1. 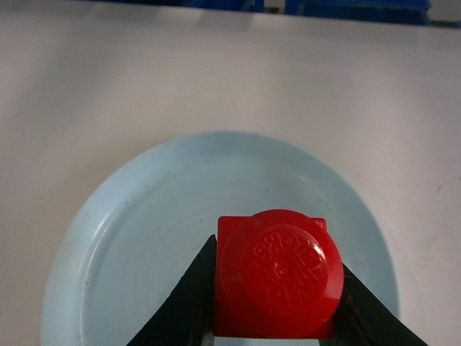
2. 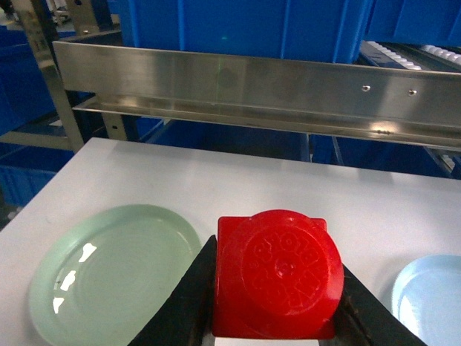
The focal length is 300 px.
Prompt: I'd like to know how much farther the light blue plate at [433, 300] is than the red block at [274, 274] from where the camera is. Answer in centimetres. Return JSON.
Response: {"estimate_cm": 25.3}

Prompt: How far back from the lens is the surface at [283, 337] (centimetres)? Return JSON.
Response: {"estimate_cm": 6.9}

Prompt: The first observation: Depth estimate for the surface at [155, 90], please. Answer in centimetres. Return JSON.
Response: {"estimate_cm": 26.4}

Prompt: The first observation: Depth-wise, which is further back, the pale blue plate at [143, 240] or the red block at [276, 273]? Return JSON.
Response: {"estimate": "pale blue plate"}

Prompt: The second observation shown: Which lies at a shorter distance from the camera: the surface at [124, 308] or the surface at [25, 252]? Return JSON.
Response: {"estimate": "surface at [124, 308]"}

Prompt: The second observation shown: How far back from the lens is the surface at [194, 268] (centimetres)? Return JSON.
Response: {"estimate_cm": 7.8}

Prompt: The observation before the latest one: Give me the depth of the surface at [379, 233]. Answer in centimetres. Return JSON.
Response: {"estimate_cm": 16.2}

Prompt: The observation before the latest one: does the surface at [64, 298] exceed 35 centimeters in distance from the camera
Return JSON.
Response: {"estimate": false}

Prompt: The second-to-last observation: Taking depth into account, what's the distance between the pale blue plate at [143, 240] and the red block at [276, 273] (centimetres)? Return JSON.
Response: {"estimate_cm": 13.5}

